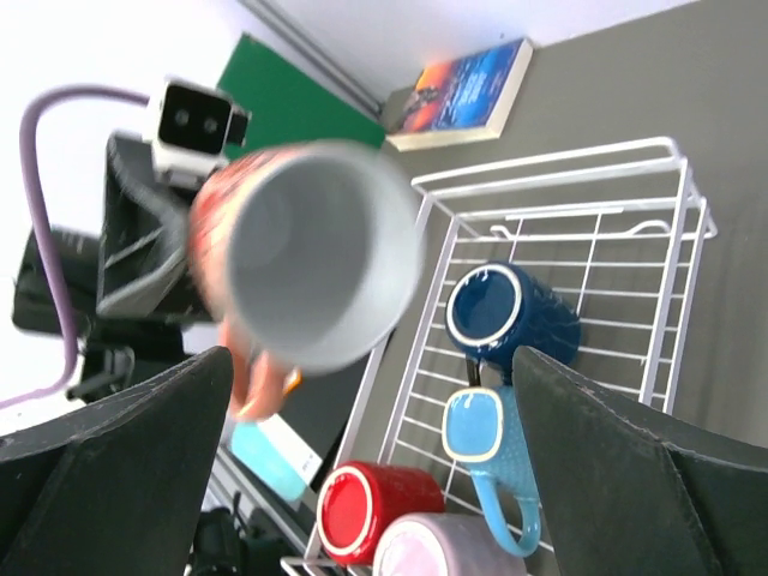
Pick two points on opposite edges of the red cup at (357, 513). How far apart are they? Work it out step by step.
Actual size ~ 10.7 cm
Edges: (321, 540), (417, 469)
Size in pixels = sqrt((417 - 321)**2 + (540 - 469)**2) = 119 px
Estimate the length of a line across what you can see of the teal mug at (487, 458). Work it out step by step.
Actual size ~ 11.8 cm
Edges: (470, 387), (511, 553)
Size in pixels = sqrt((511 - 470)**2 + (553 - 387)**2) = 171 px
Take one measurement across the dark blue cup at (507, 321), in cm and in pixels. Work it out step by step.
Actual size ~ 11.5 cm
Edges: (456, 286), (567, 363)
Size in pixels = sqrt((567 - 456)**2 + (363 - 286)**2) = 135 px
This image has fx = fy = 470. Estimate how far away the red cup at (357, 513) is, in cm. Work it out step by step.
Distance = focal length * actual size / size in pixels = 470 * 10.7 / 119 = 42.3 cm
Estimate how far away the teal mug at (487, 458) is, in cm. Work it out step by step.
Distance = focal length * actual size / size in pixels = 470 * 11.8 / 171 = 32.4 cm
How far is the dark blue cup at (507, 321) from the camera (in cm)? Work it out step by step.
Distance = focal length * actual size / size in pixels = 470 * 11.5 / 135 = 40.0 cm
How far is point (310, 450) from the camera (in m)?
0.645
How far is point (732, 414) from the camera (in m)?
0.342
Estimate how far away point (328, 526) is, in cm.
41.2
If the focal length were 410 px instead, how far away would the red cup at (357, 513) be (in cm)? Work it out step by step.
Distance = focal length * actual size / size in pixels = 410 * 10.7 / 119 = 36.9 cm
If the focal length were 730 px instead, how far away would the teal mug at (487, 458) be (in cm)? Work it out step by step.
Distance = focal length * actual size / size in pixels = 730 * 11.8 / 171 = 50.4 cm
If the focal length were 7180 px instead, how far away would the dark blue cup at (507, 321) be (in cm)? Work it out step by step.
Distance = focal length * actual size / size in pixels = 7180 * 11.5 / 135 = 611.6 cm
